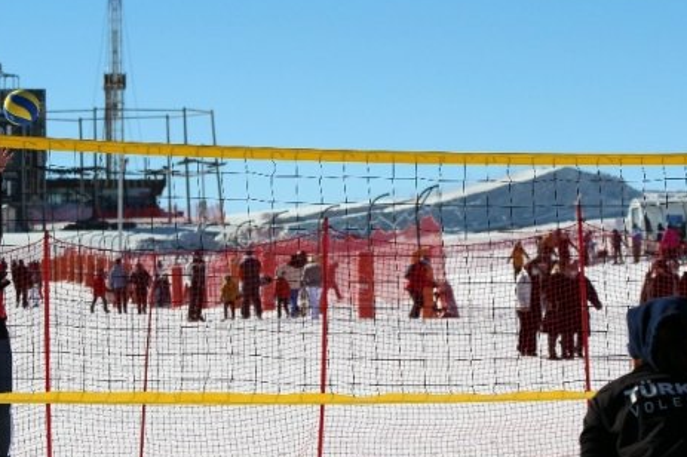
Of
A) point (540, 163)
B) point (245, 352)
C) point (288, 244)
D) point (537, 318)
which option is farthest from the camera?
point (288, 244)

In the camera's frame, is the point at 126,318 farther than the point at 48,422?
Yes

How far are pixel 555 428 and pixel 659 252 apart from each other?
5.14 m

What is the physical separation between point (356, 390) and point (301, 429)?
9.38 feet

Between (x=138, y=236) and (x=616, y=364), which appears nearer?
(x=616, y=364)

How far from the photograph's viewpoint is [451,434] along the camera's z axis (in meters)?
12.3

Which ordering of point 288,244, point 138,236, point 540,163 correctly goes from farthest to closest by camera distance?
point 138,236
point 288,244
point 540,163

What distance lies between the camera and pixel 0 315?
809 cm

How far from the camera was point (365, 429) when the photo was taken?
43.0ft

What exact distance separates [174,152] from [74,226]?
6709cm

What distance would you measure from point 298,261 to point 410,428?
29.1 feet

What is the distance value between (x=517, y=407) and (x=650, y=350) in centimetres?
1086

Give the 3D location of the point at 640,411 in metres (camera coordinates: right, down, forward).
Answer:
(0.67, 0.41, 3.21)

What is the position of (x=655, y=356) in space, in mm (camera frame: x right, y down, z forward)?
(707, 291, 3232)

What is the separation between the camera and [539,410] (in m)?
13.6

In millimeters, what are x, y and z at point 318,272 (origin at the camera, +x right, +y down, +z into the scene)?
(-420, 729, 23738)

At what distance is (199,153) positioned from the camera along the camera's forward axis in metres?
7.94

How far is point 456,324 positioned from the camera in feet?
71.4

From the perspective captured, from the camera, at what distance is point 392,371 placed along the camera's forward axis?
18.3 m

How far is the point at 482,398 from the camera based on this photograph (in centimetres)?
845

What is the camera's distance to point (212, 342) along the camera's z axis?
21.5 m

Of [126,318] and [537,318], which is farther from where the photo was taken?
[126,318]

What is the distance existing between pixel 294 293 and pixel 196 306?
321cm
